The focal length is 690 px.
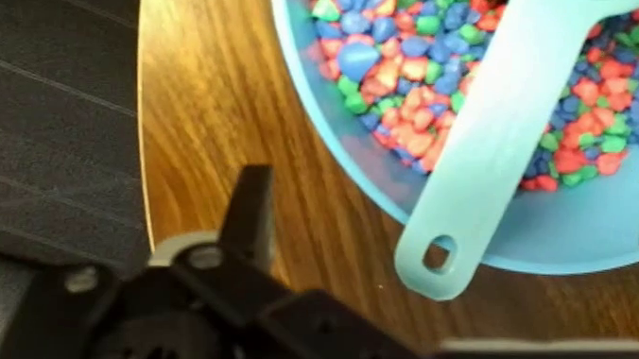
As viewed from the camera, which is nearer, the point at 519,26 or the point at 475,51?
the point at 519,26

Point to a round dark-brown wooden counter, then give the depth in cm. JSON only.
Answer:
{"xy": [217, 87], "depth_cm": 22.9}

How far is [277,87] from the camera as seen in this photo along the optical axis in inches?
9.20

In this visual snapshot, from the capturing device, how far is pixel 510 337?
0.894 feet

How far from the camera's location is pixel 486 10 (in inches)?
8.47

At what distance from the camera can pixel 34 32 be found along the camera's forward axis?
3.812 ft

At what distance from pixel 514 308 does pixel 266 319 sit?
0.646ft

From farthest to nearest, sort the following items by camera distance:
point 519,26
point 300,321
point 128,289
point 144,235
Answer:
point 144,235 > point 519,26 > point 128,289 > point 300,321

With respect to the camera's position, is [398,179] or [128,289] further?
[398,179]

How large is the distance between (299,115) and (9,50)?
1.072 metres

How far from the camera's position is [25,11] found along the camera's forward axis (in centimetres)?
115.1

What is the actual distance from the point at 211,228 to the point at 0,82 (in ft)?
3.509

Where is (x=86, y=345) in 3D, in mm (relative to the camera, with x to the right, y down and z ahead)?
(-32, 22, 97)

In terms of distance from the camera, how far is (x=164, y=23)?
0.727 ft

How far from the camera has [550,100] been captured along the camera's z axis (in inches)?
7.08

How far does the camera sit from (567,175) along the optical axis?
22.7 cm

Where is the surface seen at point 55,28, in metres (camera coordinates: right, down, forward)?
(-0.450, -0.257, 1.168)

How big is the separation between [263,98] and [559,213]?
0.103 m
